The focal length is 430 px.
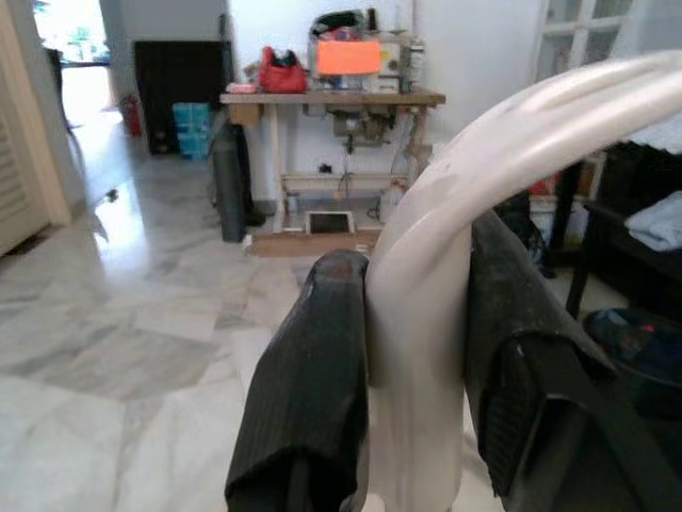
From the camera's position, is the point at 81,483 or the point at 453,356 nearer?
the point at 453,356

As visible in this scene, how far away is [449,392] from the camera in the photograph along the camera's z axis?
0.083 m

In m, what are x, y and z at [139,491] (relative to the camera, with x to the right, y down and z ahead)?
(-0.446, 0.537, 0.947)

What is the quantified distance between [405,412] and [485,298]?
1.35 inches

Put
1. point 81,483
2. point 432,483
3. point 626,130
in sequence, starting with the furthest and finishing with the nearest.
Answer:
point 81,483, point 432,483, point 626,130

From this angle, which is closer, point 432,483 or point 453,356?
point 453,356

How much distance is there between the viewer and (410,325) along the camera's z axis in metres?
0.074

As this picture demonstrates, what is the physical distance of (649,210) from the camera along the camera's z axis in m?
1.095

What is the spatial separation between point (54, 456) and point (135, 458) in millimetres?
192

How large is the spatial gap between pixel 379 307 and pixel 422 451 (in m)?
0.037

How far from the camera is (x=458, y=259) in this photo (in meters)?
0.069

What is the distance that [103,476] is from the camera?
0.976 meters

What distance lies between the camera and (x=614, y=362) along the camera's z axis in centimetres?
94.6

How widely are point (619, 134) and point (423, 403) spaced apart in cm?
6.0

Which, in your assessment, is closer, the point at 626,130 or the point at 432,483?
the point at 626,130

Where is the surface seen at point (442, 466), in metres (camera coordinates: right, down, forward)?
(0.024, 0.051, 0.100)

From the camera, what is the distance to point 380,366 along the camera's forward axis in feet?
0.270

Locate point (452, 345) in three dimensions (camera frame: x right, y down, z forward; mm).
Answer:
(19, 17, 74)

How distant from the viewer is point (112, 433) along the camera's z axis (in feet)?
3.541

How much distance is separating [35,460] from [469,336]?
1292 mm

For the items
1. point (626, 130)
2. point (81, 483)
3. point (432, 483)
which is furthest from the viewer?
point (81, 483)

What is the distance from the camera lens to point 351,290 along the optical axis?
77 millimetres
